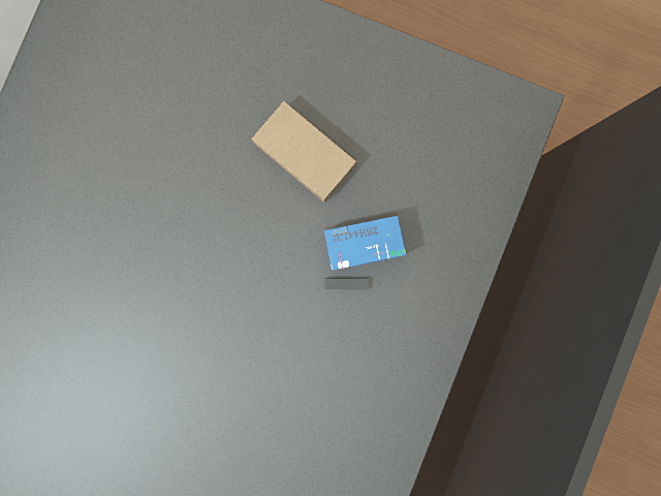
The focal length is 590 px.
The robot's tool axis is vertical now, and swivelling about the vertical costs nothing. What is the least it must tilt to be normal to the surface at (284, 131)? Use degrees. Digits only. 0
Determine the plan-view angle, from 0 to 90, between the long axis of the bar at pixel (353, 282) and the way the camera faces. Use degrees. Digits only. 86
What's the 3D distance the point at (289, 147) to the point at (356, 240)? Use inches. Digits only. 8.1
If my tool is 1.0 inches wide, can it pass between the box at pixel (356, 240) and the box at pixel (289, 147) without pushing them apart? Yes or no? Yes
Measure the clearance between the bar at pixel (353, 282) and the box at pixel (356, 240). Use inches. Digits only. 0.6
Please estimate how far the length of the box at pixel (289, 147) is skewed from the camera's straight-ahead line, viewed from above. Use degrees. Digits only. 47
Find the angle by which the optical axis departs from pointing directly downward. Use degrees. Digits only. 3
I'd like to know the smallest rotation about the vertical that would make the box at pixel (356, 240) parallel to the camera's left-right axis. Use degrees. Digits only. 12
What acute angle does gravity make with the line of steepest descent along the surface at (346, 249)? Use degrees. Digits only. 90
